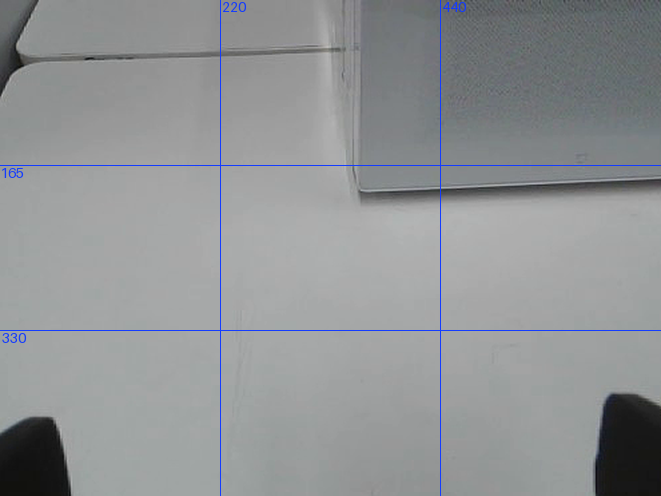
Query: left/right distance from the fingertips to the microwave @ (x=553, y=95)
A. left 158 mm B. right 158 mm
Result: B
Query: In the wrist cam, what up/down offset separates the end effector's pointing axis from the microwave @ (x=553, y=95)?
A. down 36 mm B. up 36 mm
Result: B
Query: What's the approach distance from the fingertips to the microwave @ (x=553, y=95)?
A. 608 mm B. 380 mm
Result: B
